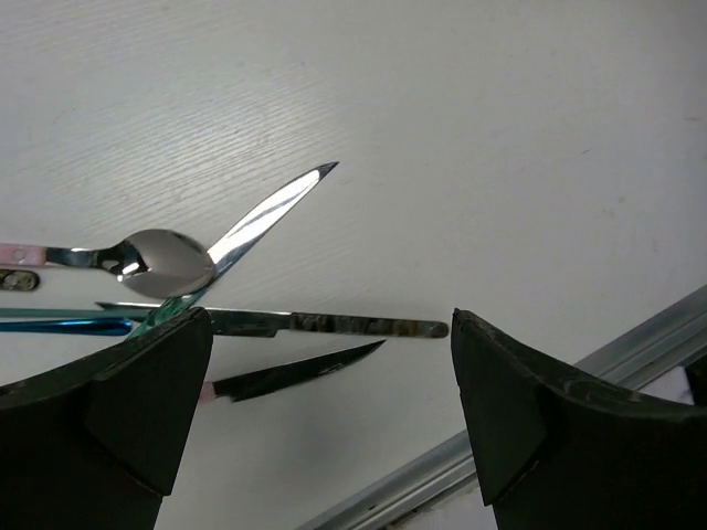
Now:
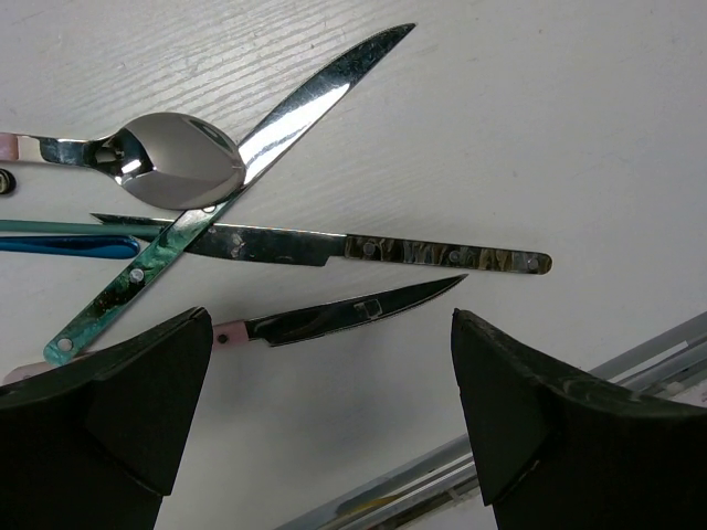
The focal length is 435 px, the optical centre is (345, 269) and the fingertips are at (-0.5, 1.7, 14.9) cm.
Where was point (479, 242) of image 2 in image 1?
[393, 315]
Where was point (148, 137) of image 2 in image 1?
[143, 246]
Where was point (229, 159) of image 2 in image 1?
[202, 263]
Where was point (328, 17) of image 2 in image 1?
[275, 159]
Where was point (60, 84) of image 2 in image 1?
[79, 209]
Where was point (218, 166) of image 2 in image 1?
[194, 266]
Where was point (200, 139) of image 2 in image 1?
[181, 247]
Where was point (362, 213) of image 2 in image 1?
[303, 296]
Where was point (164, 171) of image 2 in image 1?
[154, 271]
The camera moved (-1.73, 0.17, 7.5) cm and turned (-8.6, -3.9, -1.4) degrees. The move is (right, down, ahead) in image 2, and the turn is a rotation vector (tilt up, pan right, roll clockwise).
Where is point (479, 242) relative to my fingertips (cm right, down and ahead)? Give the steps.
Same point in image 1: (393, 315)
Lens distortion: small
With the camera's turn undone = (393, 315) rotated by (8.6, 3.9, 1.4) degrees = (423, 251)
Disparity in x = 423 - 479 = -56 px
Pixels from centre = 423 - 345 = 78 px
Depth = (focal length · move right - pixels from centre · move ahead) / disparity = (435 · (-1.73) - 78 · 7.5) / (-56) = (-752.55 - 585) / (-56) = -1337.55 / (-56) = 23.9 cm
Right of the camera = (x - centre x) · depth / focal length = (479 - 345) · 23.9 / 435 = 7.4 cm
Down from the camera = (y - centre y) · depth / focal length = (242 - 269) · 23.9 / 435 = -1.5 cm
Offset = (right, down, depth) - fingertips = (7.4, -1.5, 23.9) - (-0.5, 1.7, 14.9) = (7.9, -3.2, 9.0) cm
Between the fingers? no
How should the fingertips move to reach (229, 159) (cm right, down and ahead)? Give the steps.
Same point in image 1: (202, 263)
Lens distortion: small
With the camera's turn undone = (202, 263) rotated by (8.6, 3.9, 1.4) degrees = (233, 195)
Disparity in y = 195 - 159 = 36 px
Pixels from centre = 195 - 269 = -74 px
Depth = (focal length · move down - pixels from centre · move ahead) / disparity = (435 · 0.17 - (-74) · 7.5) / 36 = (73.95 - (-555)) / 36 = 628.95 / 36 = 17.5 cm
Right of the camera = (x - centre x) · depth / focal length = (229 - 345) · 17.5 / 435 = -4.7 cm
Down from the camera = (y - centre y) · depth / focal length = (159 - 269) · 17.5 / 435 = -4.4 cm
Offset = (right, down, depth) - fingertips = (-4.7, -4.4, 17.5) - (-0.5, 1.7, 14.9) = (-4.2, -6.1, 2.6) cm
Between the fingers? no
